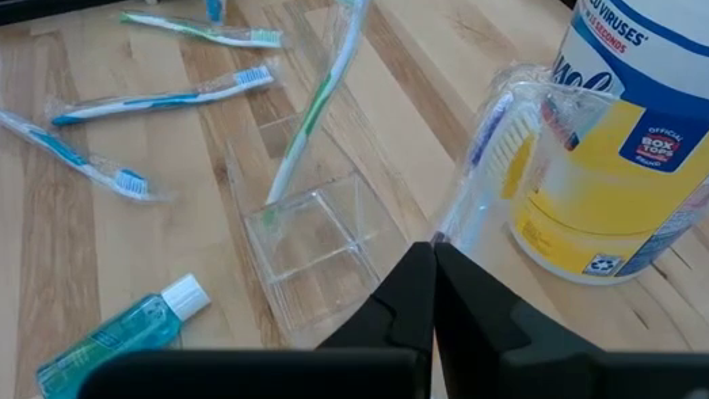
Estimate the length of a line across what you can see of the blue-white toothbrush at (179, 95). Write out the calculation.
True size ≈ 18.4 cm
Edge pixels: (52, 122), (272, 76)
Size in the image = √((272 − 52)² + (122 − 76)²) = 225 px
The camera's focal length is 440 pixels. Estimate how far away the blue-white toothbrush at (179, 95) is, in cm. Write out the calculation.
Distance = focal length × true size / size in the image = 440 × 18.4 / 225 = 36.0 cm
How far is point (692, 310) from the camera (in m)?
0.279
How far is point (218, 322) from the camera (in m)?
0.270
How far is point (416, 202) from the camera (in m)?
0.326
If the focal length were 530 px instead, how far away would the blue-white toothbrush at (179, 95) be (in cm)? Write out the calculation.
Distance = focal length × true size / size in the image = 530 × 18.4 / 225 = 43.3 cm
